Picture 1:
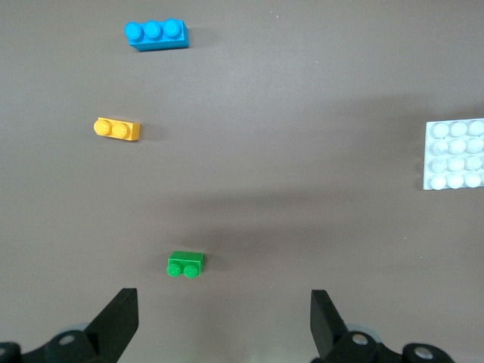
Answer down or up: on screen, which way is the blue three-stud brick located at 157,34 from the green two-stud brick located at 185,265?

Up

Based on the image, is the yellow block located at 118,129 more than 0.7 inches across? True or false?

True

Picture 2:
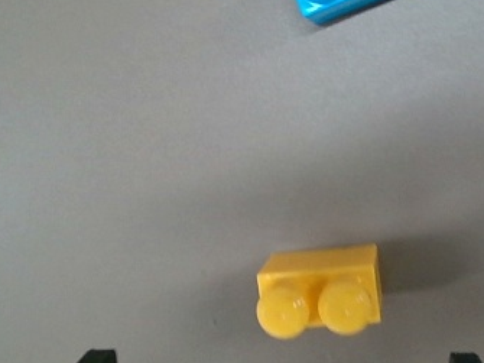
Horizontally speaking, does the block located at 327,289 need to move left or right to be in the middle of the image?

Left

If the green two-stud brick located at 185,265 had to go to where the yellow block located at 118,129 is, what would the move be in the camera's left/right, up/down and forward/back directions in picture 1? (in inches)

Left: 4.1 inches / up: 9.8 inches / back: 2.1 inches

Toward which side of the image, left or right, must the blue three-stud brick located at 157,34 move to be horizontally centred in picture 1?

Right

